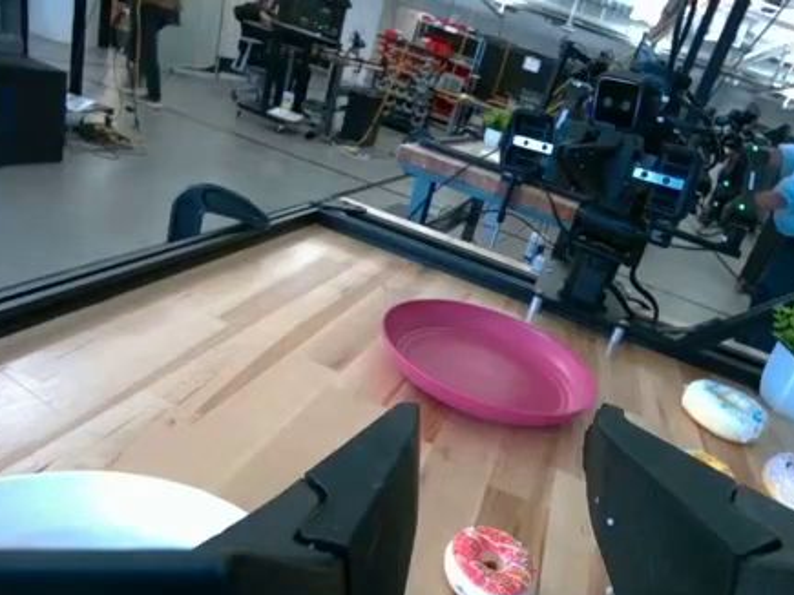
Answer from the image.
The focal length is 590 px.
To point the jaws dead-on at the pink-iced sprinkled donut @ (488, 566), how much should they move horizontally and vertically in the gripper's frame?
0.5 centimeters to the right / 16.6 centimeters down.
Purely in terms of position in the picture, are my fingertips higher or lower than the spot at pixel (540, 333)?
Lower.
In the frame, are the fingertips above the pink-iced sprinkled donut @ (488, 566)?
Yes.
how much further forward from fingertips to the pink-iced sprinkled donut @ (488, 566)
15.5 centimeters.
